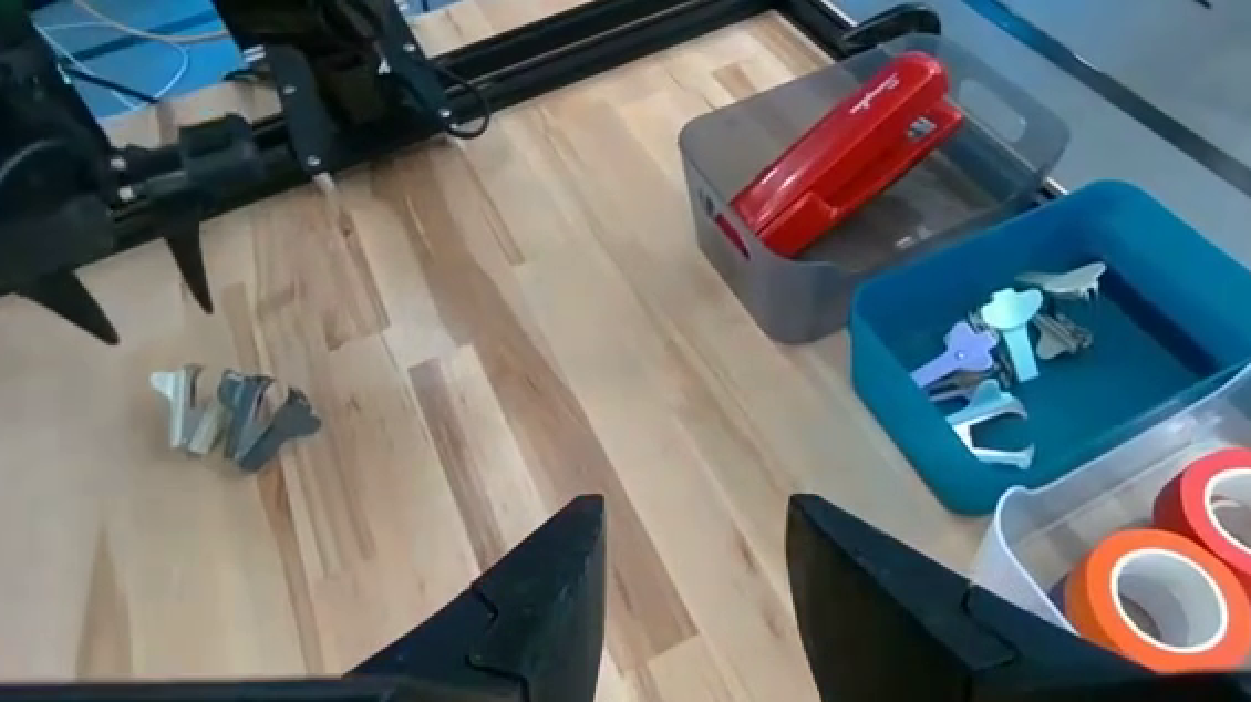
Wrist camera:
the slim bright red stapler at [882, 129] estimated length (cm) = 15.0
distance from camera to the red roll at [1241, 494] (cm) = 31.7
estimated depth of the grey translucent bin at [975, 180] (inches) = 18.6
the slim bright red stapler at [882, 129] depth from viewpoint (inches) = 16.8
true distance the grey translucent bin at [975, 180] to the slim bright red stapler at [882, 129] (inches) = 3.7
